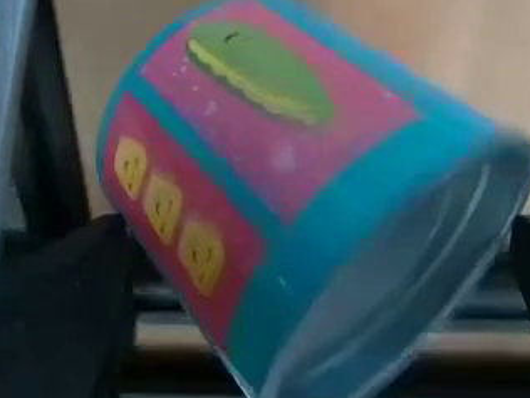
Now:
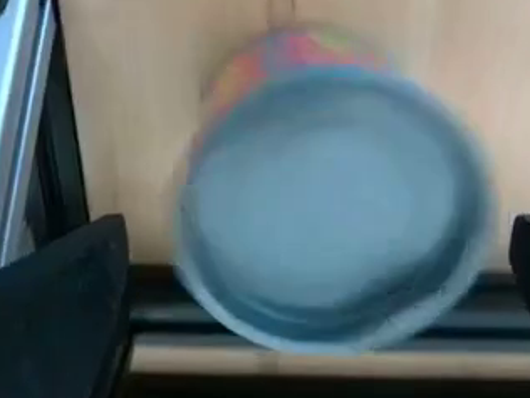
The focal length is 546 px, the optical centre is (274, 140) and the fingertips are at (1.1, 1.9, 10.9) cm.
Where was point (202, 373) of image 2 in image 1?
[208, 350]
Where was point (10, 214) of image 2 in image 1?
out of view
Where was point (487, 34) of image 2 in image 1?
out of view
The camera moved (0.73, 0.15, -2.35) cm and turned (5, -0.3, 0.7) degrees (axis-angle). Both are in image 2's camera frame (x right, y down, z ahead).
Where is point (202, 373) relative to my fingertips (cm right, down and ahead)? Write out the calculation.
In image 1: (208, 350)
Lens distortion: small
With the camera's turn undone = (208, 350) rotated by (-5, 0.3, -0.7) degrees = (211, 407)
Parallax in y = 407 − 373 = 34 px
Pixels from centre = 407 − 140 = 267 px
Depth = (focal length × move down − pixels from centre × move ahead) / parallax = (546 × 0.15 − 267 × (-2.35)) / 34 = (81.9 − (-627.45)) / 34 = 709.35 / 34 = 20.9 cm
Right of the camera = (x − centre x) × depth / focal length = (202 − 274) × 20.9 / 546 = -2.8 cm
Down from the camera = (y − centre y) × depth / focal length = (373 − 140) × 20.9 / 546 = 8.9 cm
From the fingertips = (right, down, depth) − fingertips = (-2.8, 8.9, 20.9) − (1.1, 1.9, 10.9) = (-3.9, 7.0, 10.0) cm
Is that point where the fingertips would close? no
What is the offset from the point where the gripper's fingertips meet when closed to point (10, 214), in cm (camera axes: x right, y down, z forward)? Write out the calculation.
In image 1: out of view, so can't triangulate
Estimated depth ≈ 12.6 cm
Right of the camera = (x − centre x) × depth / focal length = (10 − 274) × 12.6 / 546 = -6.1 cm
Down from the camera = (y − centre y) × depth / focal length = (214 − 140) × 12.6 / 546 = 1.7 cm
From the fingertips = (right, down, depth) − fingertips = (-6.1, 1.7, 12.6) − (1.1, 1.9, 10.9) = (-7.2, -0.2, 1.7) cm
Is that point where the fingertips would close? no
